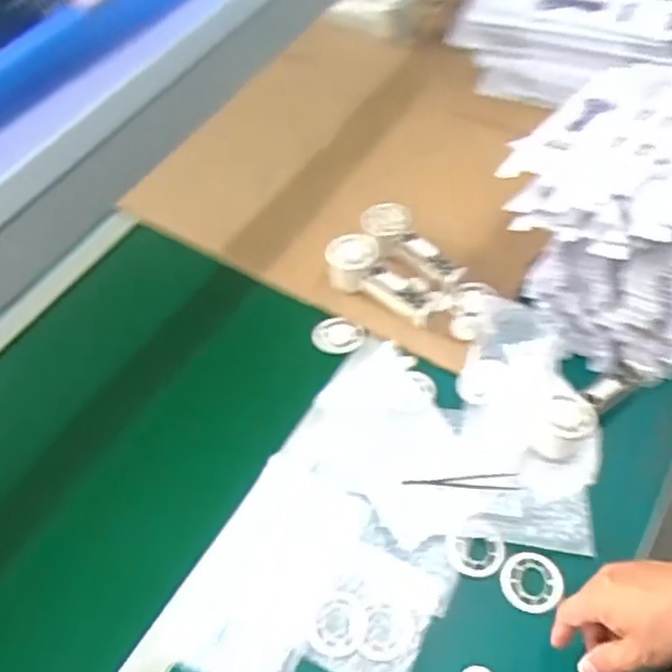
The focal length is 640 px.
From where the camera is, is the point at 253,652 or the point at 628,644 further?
the point at 253,652

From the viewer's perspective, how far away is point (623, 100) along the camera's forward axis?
0.76 metres

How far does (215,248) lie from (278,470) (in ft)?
1.56

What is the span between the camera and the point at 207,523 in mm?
947

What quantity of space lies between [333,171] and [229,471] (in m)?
0.51

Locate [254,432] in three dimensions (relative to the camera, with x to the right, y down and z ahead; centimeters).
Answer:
(-12.3, 14.4, 95.0)

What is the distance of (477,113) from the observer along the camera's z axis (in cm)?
103.2

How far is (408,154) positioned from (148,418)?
0.60 m

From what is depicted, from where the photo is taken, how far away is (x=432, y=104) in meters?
1.03

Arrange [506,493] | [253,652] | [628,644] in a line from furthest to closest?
[506,493]
[253,652]
[628,644]

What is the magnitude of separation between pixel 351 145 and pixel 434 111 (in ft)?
0.47

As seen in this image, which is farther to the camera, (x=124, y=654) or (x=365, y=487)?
(x=124, y=654)

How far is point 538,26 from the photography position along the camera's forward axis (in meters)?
0.91

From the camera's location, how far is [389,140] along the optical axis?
1.06 m

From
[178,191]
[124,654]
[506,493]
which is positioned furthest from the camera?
[178,191]

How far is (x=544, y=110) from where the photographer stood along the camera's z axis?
1003mm

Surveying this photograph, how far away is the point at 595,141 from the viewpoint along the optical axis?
2.347 ft

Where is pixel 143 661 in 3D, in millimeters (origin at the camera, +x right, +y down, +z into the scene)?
(-188, 316, 618)

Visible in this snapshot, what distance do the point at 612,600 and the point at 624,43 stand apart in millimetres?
725

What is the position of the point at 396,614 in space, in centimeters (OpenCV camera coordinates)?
(6.0, 27.6, 62.9)

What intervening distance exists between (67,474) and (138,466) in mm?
96

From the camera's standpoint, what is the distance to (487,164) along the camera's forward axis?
3.535 ft
